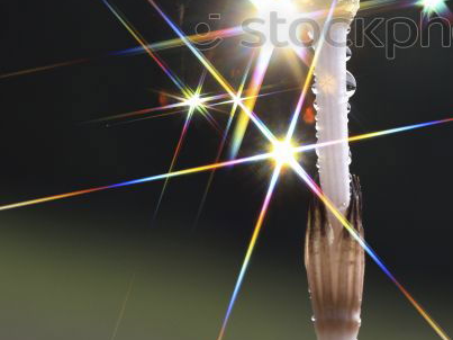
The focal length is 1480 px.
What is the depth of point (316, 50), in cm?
21.0
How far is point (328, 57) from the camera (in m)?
0.209
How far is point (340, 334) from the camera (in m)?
0.196
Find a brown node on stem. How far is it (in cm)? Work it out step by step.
Position in the image: (335, 264)
Edges: (335, 327), (352, 176)
Apparent span = √((352 − 335)² + (327 − 176)²) = 152 px
Physical span ≈ 2.0 cm
Distance = focal length × physical span ÷ apparent span = 1480 × 2.0 ÷ 152 = 19.5 cm
